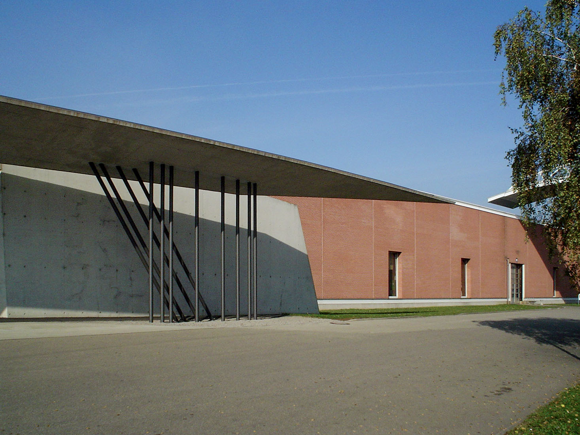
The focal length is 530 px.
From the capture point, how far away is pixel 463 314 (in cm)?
2536

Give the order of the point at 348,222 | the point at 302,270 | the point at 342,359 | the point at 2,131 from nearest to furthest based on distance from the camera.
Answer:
the point at 342,359, the point at 2,131, the point at 302,270, the point at 348,222

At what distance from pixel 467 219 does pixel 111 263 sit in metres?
28.2

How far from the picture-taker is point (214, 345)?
37.9 feet

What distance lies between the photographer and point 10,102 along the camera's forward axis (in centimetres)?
1082

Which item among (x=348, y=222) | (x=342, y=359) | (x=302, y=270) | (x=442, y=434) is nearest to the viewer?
(x=442, y=434)

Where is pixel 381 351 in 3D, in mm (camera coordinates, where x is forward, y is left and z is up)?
(11492, -1997, -2935)

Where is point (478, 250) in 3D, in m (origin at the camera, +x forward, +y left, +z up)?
(39.66, -14.23, -2.52)

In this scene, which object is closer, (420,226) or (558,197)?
(558,197)

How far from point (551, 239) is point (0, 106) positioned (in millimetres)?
13109

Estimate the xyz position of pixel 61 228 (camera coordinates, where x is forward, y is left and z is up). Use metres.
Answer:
(17.34, 7.53, -0.37)

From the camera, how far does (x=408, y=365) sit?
994 centimetres

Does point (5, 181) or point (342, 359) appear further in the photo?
point (5, 181)

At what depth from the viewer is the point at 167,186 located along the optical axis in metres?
20.7

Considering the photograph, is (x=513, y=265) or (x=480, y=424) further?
(x=513, y=265)

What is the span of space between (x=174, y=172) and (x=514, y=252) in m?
34.8

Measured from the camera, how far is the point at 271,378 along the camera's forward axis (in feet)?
27.2

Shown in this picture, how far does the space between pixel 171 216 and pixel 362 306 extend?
685 inches

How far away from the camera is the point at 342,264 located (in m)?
30.1

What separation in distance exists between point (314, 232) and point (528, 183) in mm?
16368

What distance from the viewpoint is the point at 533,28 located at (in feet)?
41.5

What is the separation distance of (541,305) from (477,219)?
28.7 ft

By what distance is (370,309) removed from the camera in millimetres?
30391
